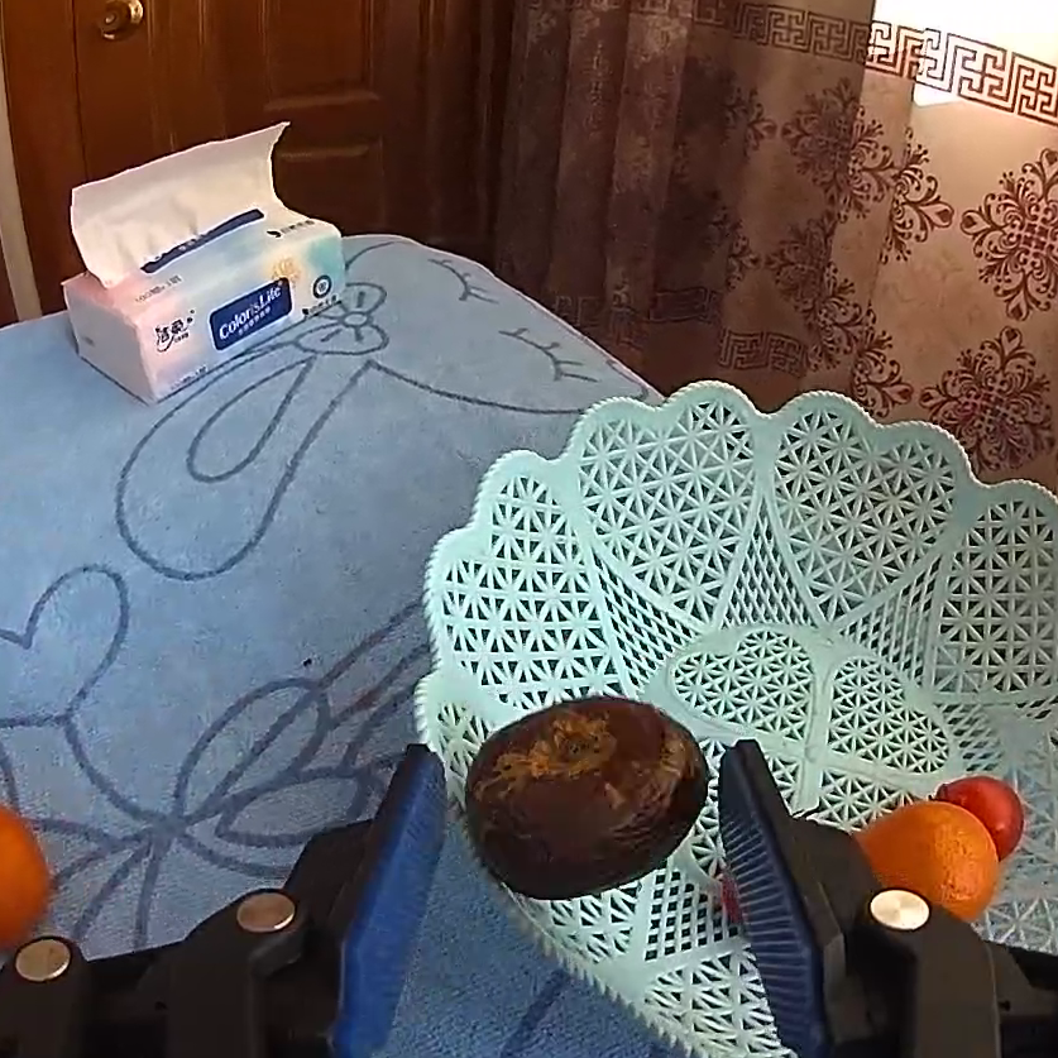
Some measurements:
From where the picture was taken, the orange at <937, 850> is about 15 cm away.
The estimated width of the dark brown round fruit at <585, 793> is 4 cm.
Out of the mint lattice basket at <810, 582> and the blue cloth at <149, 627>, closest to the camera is the blue cloth.
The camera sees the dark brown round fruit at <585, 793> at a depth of 10 cm.
